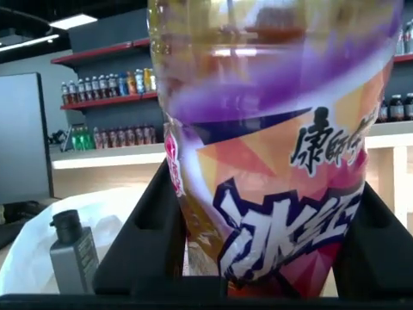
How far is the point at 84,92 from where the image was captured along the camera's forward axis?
7.519 feet

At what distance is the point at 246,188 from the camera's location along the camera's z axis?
6.7 centimetres

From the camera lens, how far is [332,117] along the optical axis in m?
0.060

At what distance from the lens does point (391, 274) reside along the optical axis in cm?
6.1

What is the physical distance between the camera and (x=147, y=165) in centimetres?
68.4

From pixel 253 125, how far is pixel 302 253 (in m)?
0.040

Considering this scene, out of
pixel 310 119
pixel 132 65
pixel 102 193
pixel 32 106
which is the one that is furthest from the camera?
pixel 132 65

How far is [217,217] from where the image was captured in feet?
0.241

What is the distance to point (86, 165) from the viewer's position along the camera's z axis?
1.999 ft

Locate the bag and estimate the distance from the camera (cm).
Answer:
[22, 249], 43.9 cm

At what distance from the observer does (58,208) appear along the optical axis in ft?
1.656

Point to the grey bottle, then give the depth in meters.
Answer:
(72,254), 0.393 meters

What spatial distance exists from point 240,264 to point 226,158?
3.2cm

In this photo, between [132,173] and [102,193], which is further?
[132,173]

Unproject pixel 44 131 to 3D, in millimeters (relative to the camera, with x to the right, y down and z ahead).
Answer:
(-370, -54, 680)

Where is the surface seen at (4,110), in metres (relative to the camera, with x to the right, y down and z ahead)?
(-0.445, -0.099, 0.666)

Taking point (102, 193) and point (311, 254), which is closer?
point (311, 254)

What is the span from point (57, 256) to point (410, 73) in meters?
2.217
